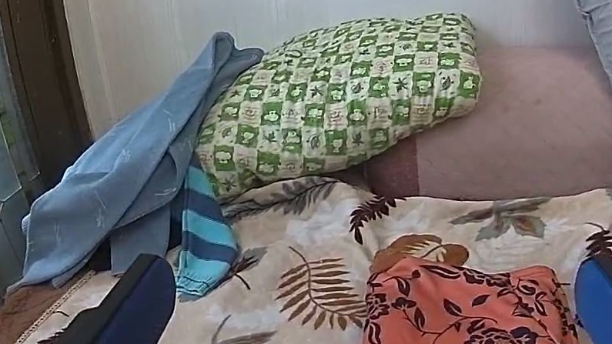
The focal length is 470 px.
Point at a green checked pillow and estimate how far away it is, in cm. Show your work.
Position in the image: (332, 97)
Opposite edges: (199, 133), (476, 61)
Span in pixels = √((476 − 199)² + (133 − 61)²) = 286 px
Actual span ≈ 49.5 cm
Distance from the camera = focal length × actual span / span in pixels = 470 × 49.5 / 286 = 81.3 cm
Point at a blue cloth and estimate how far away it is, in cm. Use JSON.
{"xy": [114, 195], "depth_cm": 64.4}
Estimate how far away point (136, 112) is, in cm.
83.2
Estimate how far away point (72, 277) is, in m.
0.614
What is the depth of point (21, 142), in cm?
96.3
